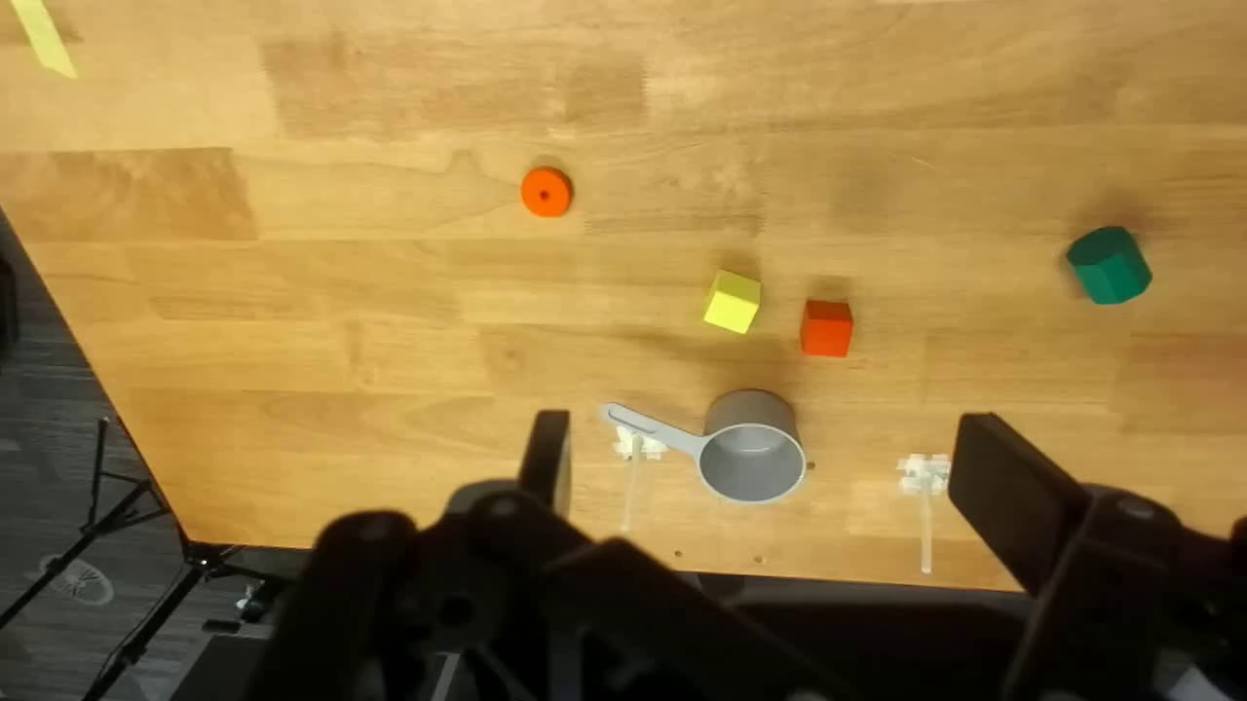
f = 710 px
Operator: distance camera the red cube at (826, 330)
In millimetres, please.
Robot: 529
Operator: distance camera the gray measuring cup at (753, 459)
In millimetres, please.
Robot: 623
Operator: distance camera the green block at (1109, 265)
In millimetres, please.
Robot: 468
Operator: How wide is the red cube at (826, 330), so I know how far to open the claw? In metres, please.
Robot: 0.037
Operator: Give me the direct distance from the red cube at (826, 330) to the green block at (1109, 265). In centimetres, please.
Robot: 18.3
